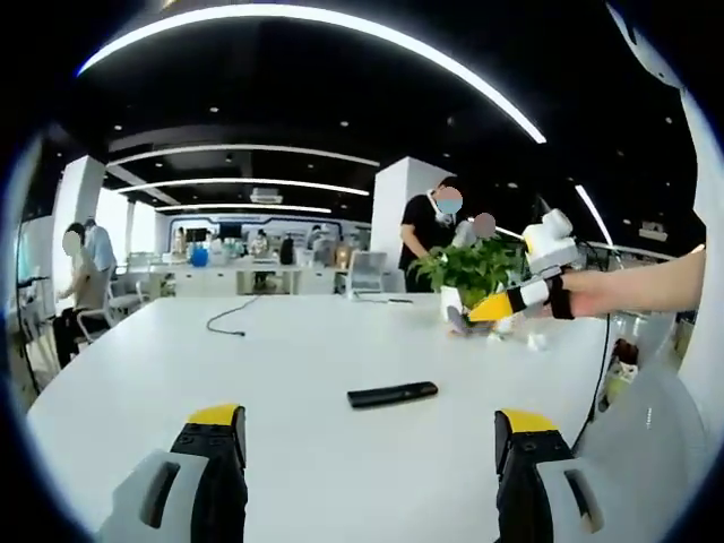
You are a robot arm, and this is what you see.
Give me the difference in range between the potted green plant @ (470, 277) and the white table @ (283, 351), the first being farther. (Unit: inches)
10.3 inches.
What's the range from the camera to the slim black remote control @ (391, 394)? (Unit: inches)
Roughly 13.6 inches.
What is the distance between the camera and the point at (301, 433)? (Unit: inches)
The camera is 9.9 inches from the point at (301, 433).
